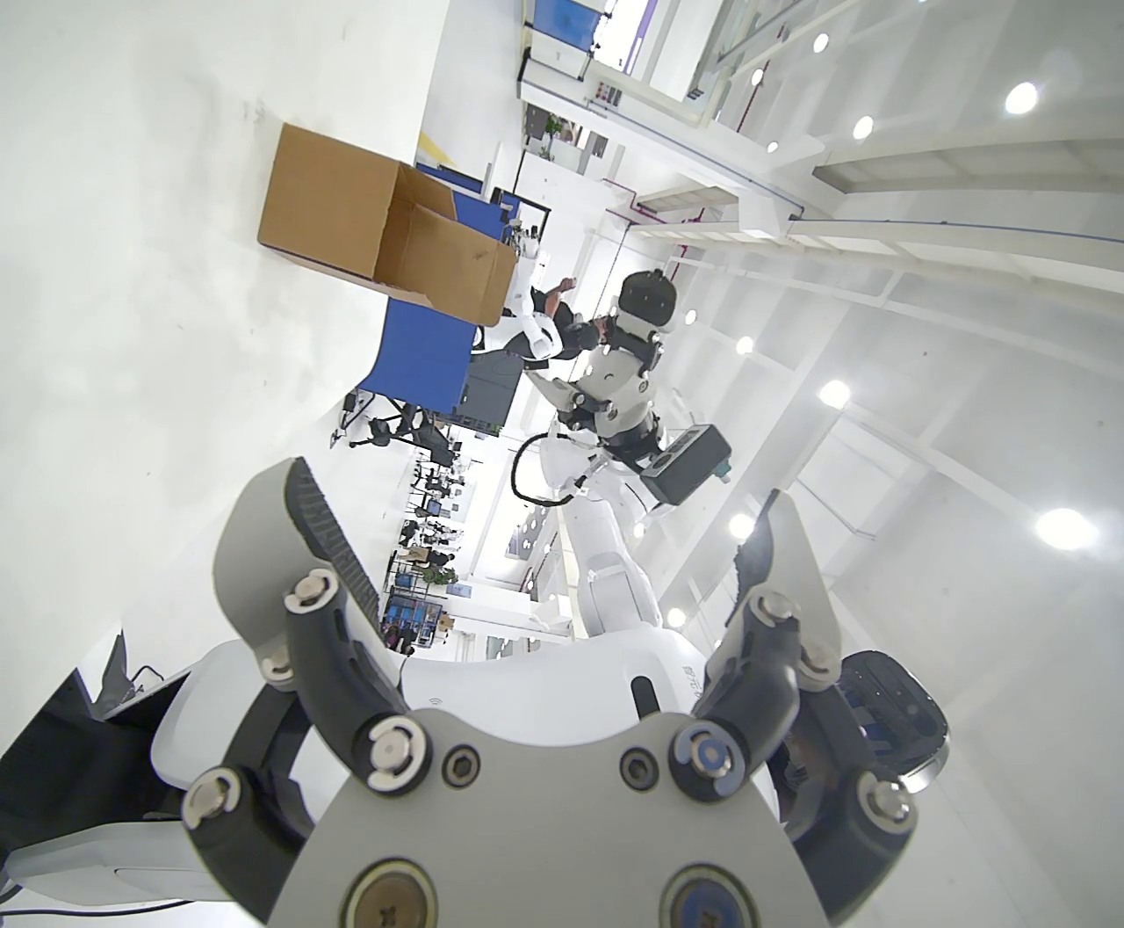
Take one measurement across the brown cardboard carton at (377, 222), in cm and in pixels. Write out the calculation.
Physical size ≈ 20.2 cm
Edges: (268, 185), (513, 268)
Apparent size = sqrt((513 - 268)^2 + (268 - 185)^2) = 259 px
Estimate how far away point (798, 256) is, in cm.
545.6
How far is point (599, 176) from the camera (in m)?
6.416
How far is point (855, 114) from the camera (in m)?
4.276
